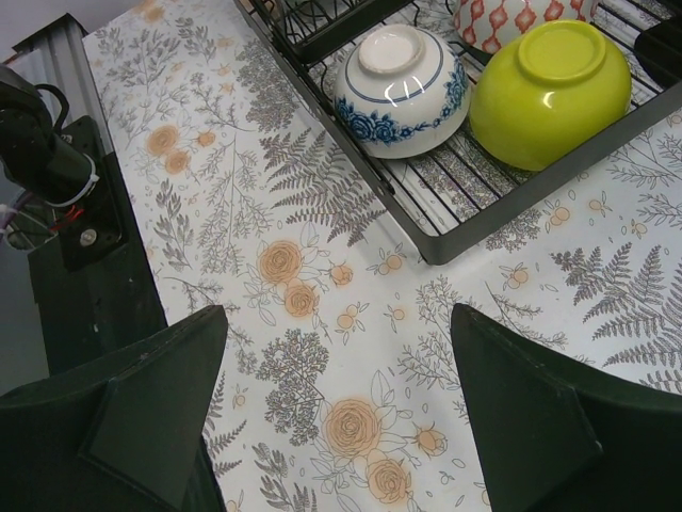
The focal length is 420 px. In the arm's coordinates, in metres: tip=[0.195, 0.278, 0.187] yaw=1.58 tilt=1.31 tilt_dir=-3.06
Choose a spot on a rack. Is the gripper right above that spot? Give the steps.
Rack: at (448, 240)
Where the gripper would land: (398, 383)
Error right in the picture ≈ 0.044 m
Error up in the picture ≈ 0.082 m
Picture right, in the arm's axes = (cos(yaw), sin(yaw)) = (cos(1.58), sin(1.58)) = (-0.009, 1.000)
Picture up, in the arm's axes = (-sin(yaw), cos(yaw)) = (-1.000, -0.009)
Move = error right * picture right + error up * picture up = 0.044 * (-0.009, 1.000) + 0.082 * (-1.000, -0.009) = (-0.082, 0.043) m
Goal = tip + move = (0.195, 0.278) + (-0.082, 0.043) = (0.113, 0.321) m
Length of the move = sqrt((-0.082)^2 + 0.043^2) = 0.093 m
Lined up (within 0.02 m)? 0.093 >= 0.02, so no
